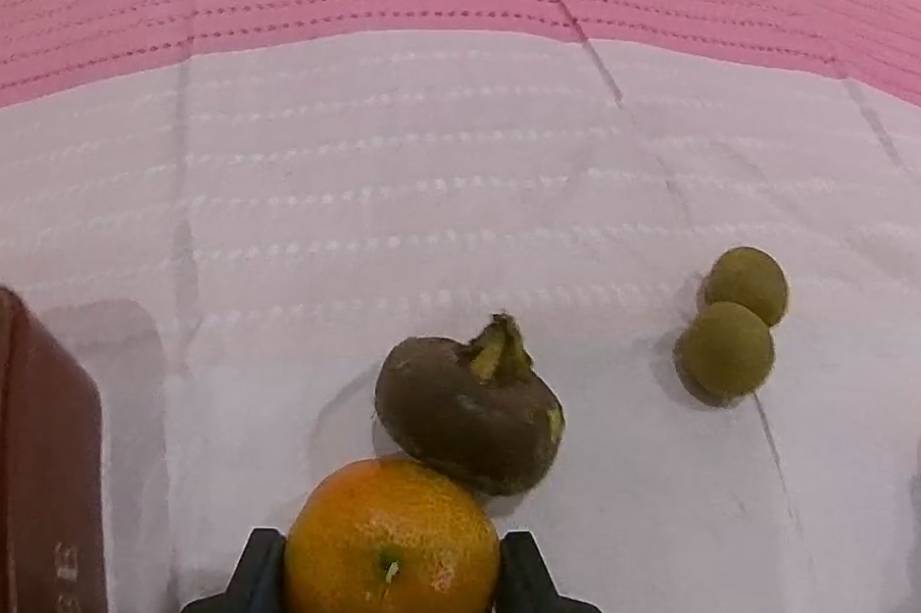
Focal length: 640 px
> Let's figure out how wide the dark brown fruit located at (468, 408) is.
3.0 cm
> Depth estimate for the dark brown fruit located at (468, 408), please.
Close to 11.4 cm.
